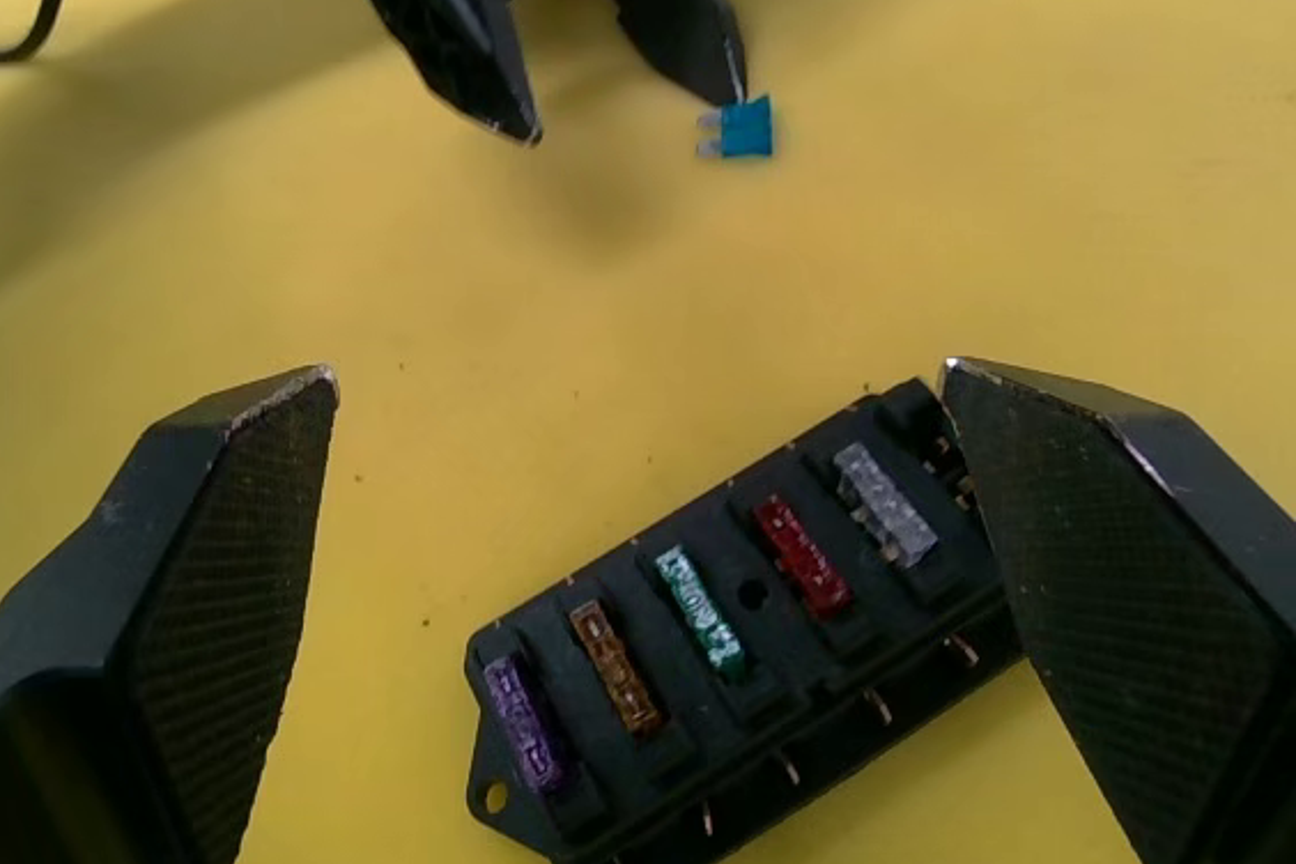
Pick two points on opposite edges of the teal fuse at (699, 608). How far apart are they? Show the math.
Real size ≈ 2.3 cm
Edge pixels: (667, 551), (738, 677)
Size in the image = √((738 − 667)² + (677 − 551)²) = 145 px
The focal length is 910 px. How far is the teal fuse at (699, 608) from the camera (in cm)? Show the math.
Depth = focal length × real size / size in the image = 910 × 2.3 / 145 = 14.4 cm
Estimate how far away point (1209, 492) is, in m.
0.067
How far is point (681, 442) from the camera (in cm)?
18.8
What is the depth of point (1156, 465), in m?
0.070
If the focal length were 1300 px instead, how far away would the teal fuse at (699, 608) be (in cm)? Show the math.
Depth = focal length × real size / size in the image = 1300 × 2.3 / 145 = 20.6 cm
